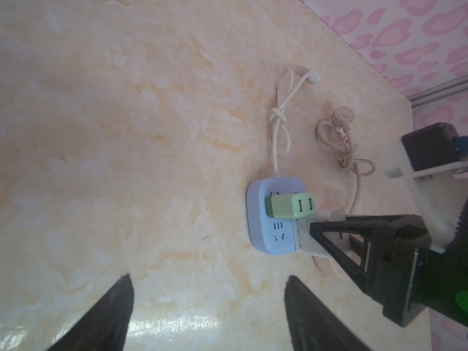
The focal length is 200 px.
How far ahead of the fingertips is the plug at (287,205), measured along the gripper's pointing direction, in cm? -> 12.9 cm forward.
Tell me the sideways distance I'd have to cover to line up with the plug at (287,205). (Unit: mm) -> 97 mm to the right, roughly.
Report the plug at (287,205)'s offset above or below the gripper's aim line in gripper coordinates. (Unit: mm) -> You'd move 45 mm down.
